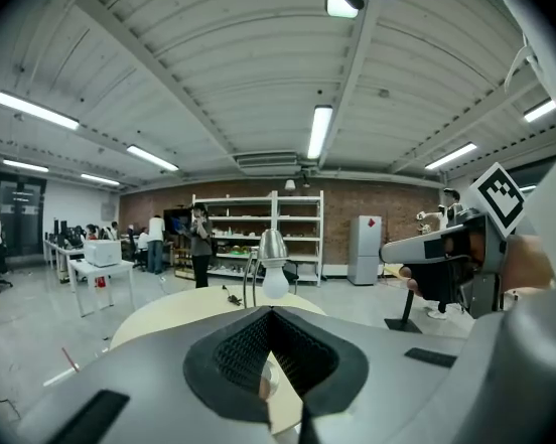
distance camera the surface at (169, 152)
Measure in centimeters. Roughly 277.4 cm from the viewpoint.
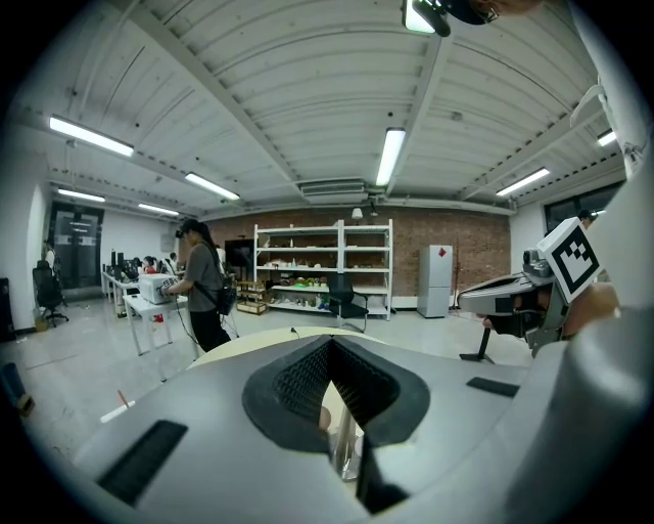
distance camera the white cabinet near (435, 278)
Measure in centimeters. Roughly 273.3 cm from the viewpoint.
